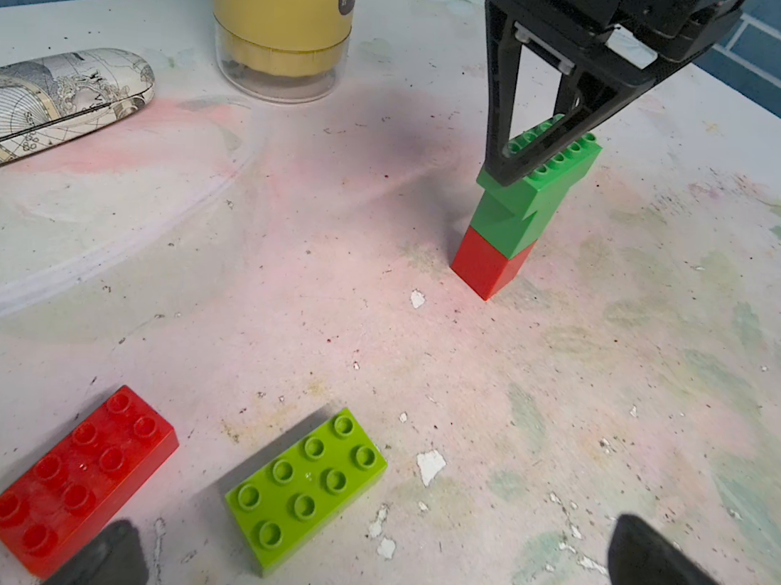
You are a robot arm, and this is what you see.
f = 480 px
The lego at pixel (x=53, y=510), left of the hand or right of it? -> Left
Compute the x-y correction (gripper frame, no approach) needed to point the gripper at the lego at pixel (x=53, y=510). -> 0.124 m left, 0.079 m down
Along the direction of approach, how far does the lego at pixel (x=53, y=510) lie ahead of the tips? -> 0.060 m
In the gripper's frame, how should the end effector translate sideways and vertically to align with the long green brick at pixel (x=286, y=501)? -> 0.036 m left, 0.087 m down
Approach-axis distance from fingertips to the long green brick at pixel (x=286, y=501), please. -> 0.071 m
